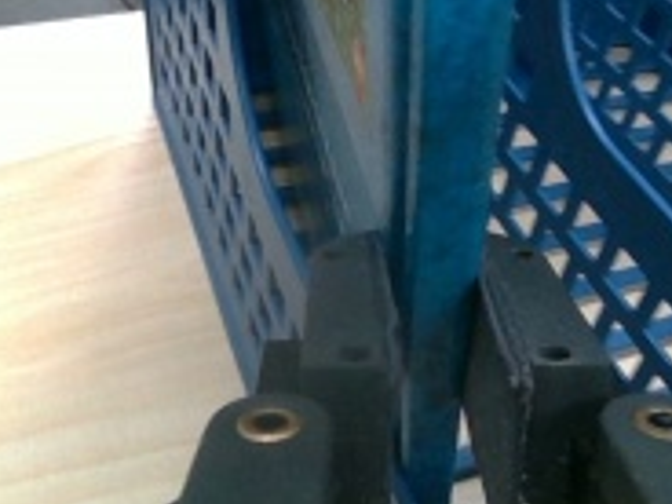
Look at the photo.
the point at (235, 363)/the point at (363, 454) closer to camera:
point at (363, 454)
the point at (104, 392)/the point at (586, 118) closer to camera:
point at (586, 118)
the point at (662, 483)/the point at (45, 63) closer to camera:
point at (662, 483)
depth of the point at (593, 126) (cm):
19.2
line length the point at (662, 483) to the point at (593, 126) (cm):
14.4
range the point at (45, 63) to the point at (104, 392) (cm):
17.8
